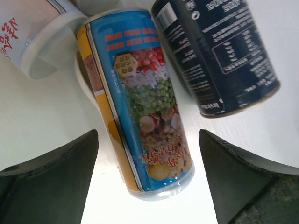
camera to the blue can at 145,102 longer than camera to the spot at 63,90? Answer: no
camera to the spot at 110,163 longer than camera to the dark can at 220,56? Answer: yes
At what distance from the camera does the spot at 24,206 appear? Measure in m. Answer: 0.064 m
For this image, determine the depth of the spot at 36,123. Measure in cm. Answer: 17.6 cm
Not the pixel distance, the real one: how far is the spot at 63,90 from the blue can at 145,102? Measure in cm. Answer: 9.4 cm
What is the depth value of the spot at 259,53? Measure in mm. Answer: 137 mm
